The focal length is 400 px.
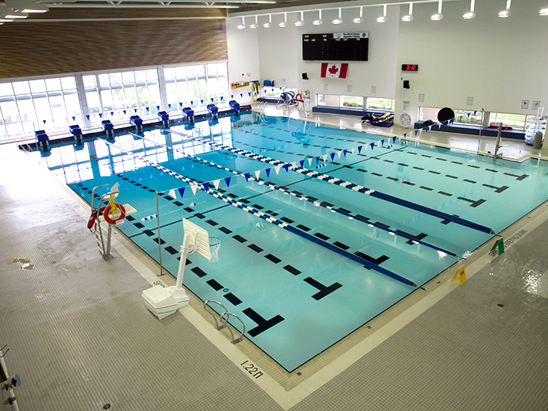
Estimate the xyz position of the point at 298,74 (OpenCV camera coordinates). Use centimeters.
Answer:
(116, -613, 1890)

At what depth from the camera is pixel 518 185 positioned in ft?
30.9

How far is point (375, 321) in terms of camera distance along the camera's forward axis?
5054 mm

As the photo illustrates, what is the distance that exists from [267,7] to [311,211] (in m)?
11.8

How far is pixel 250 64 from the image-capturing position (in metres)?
21.1

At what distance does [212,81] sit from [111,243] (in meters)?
15.0

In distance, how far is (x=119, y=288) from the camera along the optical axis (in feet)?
19.1

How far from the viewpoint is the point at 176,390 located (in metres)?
4.02

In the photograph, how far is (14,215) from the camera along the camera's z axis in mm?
8399

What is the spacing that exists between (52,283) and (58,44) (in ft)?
42.1

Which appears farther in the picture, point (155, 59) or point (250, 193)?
point (155, 59)

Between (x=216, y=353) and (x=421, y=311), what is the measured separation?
2.62 meters

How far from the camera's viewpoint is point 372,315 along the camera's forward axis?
5226mm

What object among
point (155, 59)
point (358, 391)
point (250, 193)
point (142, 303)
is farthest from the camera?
point (155, 59)

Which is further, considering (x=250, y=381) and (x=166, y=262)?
(x=166, y=262)

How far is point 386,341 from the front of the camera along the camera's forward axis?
463 centimetres

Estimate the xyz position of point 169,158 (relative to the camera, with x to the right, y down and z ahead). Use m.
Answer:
(-3.28, -1.47, 12.77)

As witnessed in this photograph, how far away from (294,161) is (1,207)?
716cm

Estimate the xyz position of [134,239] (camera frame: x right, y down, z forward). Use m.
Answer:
(-2.56, 0.62, 7.50)

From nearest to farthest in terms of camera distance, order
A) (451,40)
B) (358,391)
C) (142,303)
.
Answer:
(358,391) < (142,303) < (451,40)

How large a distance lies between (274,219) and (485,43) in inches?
386

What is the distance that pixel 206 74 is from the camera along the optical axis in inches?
794
